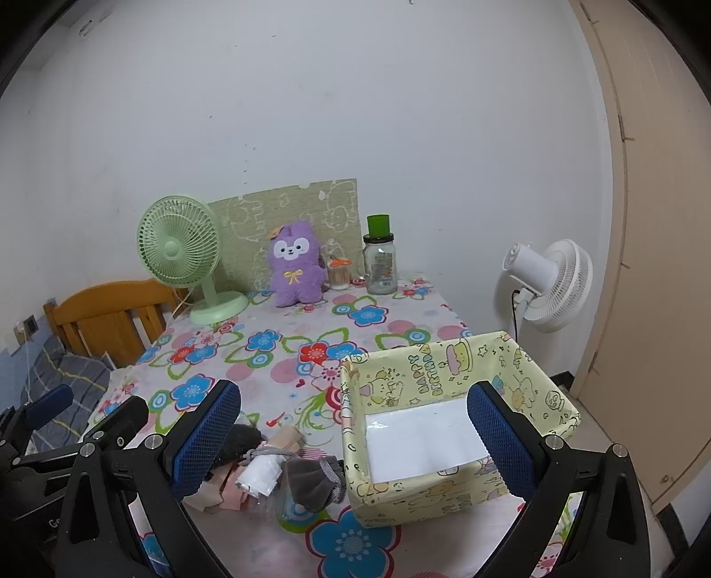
Question: Range to the yellow box at x=444, y=493?
(A) 0.253 metres
(B) 0.157 metres
Answer: B

Question: Distance between the yellow box at x=444, y=493 and the spot at pixel x=348, y=206 please
(A) 0.689 metres
(B) 0.283 metres
(C) 0.441 metres
(D) 0.181 metres
Answer: A

Question: If you measured straight from the spot at pixel x=423, y=216 to the spot at pixel x=524, y=230 with a ruler, what would you get?
(A) 0.371 metres
(B) 0.084 metres
(C) 0.176 metres
Answer: A

Question: the spot at pixel x=445, y=405 further than 0.51 metres from cam
(A) No
(B) Yes
Answer: A

Question: Could you tell me how far apart the spot at pixel x=445, y=405 and the spot at pixel x=473, y=379 really are?
(A) 0.046 metres
(B) 0.021 metres
(C) 0.031 metres
Answer: A

Question: Give the depth of the spot at pixel x=423, y=216 relative to the camera.
(A) 0.425 metres
(B) 0.731 metres
(C) 0.247 metres
Answer: B

Question: distance from camera to the spot at pixel x=348, y=206?
(A) 0.373 metres
(B) 0.709 metres
Answer: B

